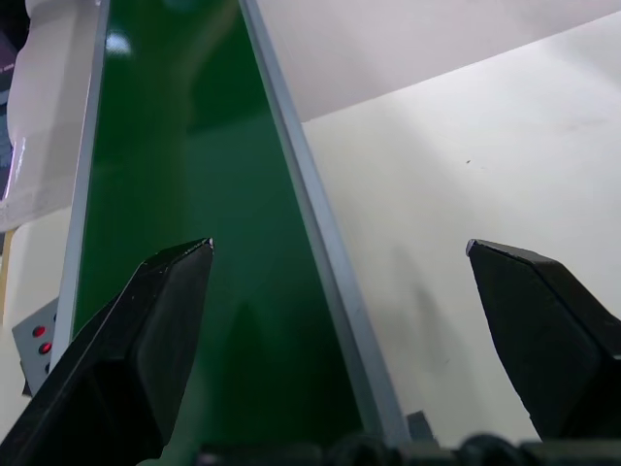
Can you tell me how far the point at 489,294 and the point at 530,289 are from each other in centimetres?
1.8

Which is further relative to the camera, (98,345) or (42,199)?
(42,199)

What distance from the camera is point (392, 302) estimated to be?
0.159m

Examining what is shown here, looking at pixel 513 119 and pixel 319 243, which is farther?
pixel 513 119

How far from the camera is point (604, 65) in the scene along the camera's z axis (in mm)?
227

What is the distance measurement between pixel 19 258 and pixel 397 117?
23.4 centimetres

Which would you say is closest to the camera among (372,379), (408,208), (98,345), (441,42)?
(98,345)

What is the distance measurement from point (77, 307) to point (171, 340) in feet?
0.275

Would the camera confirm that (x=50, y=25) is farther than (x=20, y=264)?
Yes

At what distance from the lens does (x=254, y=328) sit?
0.115m

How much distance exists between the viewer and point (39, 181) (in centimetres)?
24.7

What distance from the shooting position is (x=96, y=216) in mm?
147

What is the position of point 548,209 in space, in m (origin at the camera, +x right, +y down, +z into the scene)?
(0.112, -0.012, 0.178)

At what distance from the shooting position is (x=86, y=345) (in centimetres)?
6.1

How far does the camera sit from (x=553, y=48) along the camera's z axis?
24.2cm

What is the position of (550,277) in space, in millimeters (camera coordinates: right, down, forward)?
(46, 8, 74)

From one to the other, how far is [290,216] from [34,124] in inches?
9.86

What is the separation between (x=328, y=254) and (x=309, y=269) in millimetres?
11

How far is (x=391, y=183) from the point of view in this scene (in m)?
0.197

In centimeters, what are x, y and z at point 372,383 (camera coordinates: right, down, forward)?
(1.8, 4.3, 11.0)

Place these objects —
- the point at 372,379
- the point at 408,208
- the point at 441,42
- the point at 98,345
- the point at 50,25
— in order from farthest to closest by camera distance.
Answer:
the point at 50,25
the point at 441,42
the point at 408,208
the point at 372,379
the point at 98,345

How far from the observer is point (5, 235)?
0.229 meters

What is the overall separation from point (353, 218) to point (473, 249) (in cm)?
8.3
